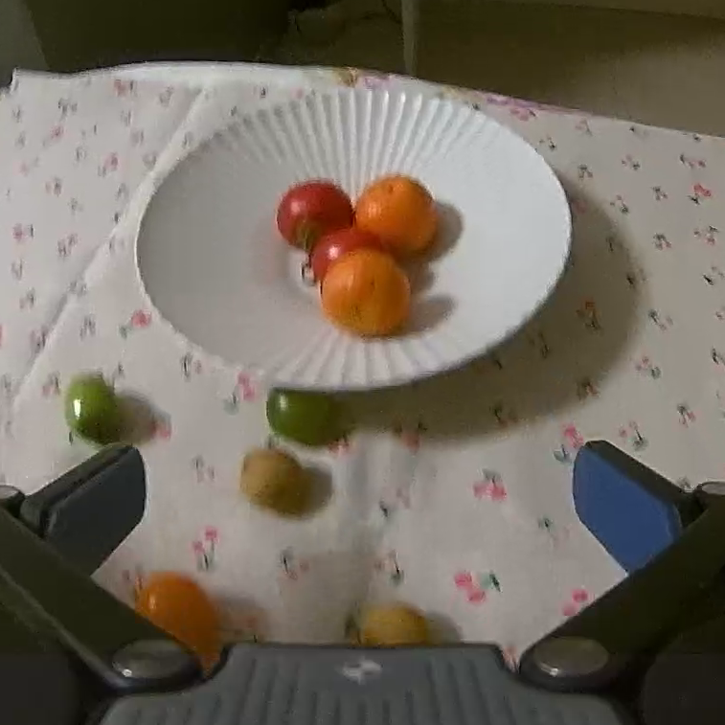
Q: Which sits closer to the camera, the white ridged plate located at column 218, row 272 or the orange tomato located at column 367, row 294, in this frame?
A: the orange tomato
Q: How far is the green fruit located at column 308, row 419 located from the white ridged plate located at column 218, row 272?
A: about 9.6 centimetres
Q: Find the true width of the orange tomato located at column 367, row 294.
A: about 3.8 centimetres
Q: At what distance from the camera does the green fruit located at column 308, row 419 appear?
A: about 29.5 centimetres
